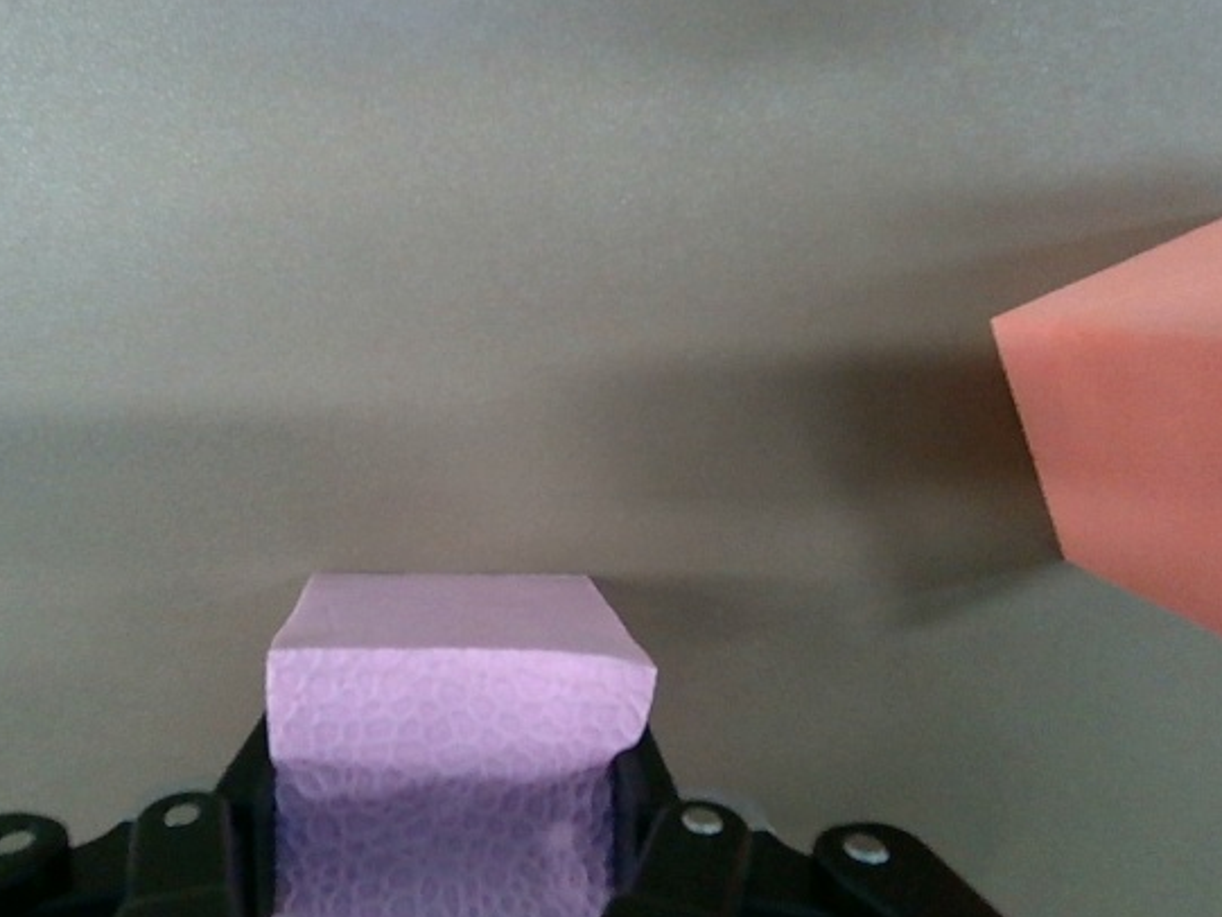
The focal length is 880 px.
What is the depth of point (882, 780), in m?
0.201
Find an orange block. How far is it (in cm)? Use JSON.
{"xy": [1116, 357], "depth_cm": 15.2}
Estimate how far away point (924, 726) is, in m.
0.199
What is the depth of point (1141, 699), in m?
0.202
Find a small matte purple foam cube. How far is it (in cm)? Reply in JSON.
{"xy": [452, 717], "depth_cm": 12.4}
